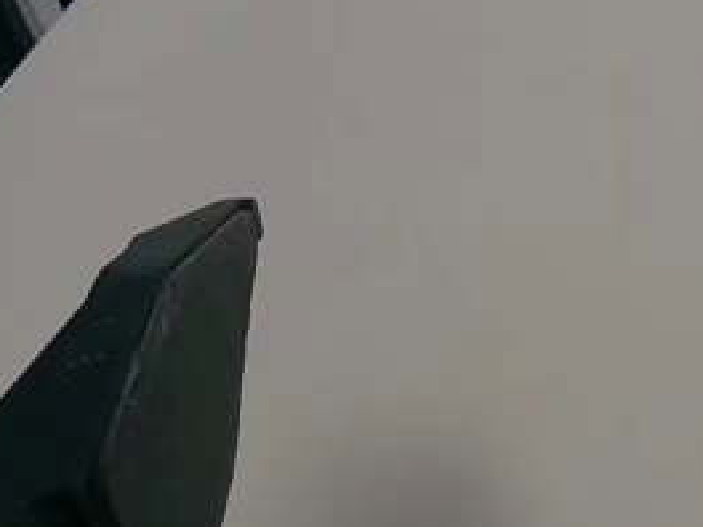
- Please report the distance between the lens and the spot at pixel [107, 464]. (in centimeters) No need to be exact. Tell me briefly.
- I'd say 8 centimeters.
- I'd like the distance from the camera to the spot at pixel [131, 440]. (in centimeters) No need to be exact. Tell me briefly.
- Estimated at 9 centimeters.
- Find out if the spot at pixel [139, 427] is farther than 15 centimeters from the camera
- nope
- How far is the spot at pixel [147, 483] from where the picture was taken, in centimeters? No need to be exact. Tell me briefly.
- Close to 9 centimeters.
